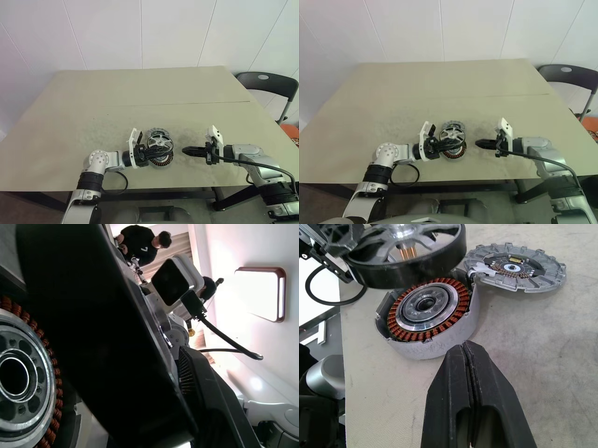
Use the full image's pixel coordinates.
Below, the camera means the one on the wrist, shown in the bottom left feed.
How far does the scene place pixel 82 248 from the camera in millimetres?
61

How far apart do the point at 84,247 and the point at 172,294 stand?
0.15 meters

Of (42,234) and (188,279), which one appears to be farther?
(188,279)

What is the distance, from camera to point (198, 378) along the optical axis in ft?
0.22

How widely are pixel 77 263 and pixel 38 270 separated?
14mm

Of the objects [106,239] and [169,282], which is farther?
[169,282]

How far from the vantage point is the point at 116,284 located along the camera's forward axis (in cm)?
6.3

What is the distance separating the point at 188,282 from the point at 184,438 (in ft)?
0.51

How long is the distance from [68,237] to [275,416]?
1.139 ft

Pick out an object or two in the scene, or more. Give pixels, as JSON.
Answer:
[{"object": "person", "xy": [139, 242]}]

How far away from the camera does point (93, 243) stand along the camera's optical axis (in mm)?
61

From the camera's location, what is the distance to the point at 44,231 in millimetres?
61

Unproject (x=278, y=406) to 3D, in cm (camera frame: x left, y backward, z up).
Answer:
(-20.1, -28.8, -11.2)

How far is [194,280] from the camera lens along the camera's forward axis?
0.19 m

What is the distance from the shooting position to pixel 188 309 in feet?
0.72

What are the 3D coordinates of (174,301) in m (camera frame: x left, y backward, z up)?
(-0.027, -0.203, 0.038)

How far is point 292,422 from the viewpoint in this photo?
26.9cm
